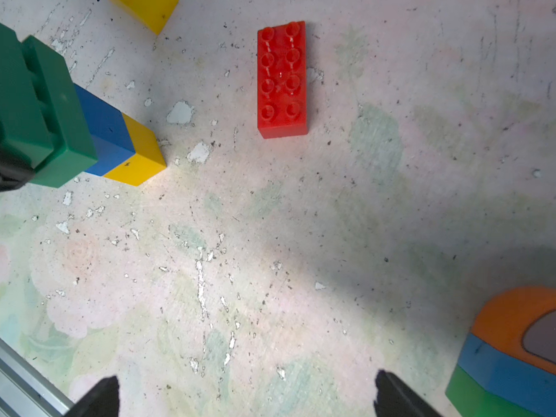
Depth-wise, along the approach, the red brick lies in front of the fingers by 14.1 cm.
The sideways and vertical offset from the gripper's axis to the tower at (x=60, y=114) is 8.7 cm to the left and 7.1 cm up.
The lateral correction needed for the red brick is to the right.
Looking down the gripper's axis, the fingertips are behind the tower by 8.0 cm.
